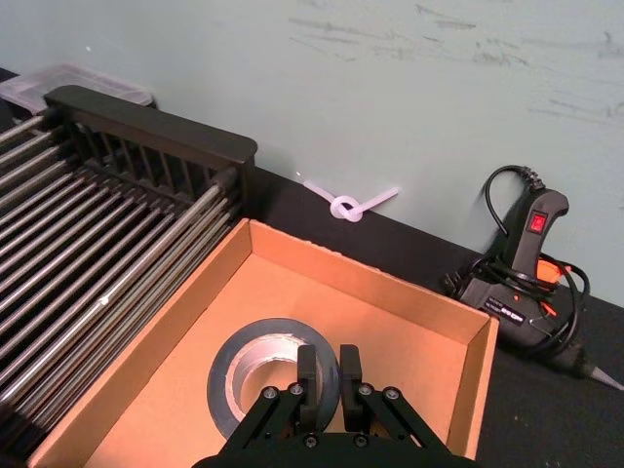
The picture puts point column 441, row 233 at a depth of 35 centimetres.
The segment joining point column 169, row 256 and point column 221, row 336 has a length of 7 centimetres.
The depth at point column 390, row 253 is 34 centimetres.
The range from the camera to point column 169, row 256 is 25 centimetres.
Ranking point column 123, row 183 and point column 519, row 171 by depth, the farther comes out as point column 123, row 183.
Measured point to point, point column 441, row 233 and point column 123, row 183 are 31 centimetres apart.
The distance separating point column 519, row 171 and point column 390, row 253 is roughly 12 centimetres.
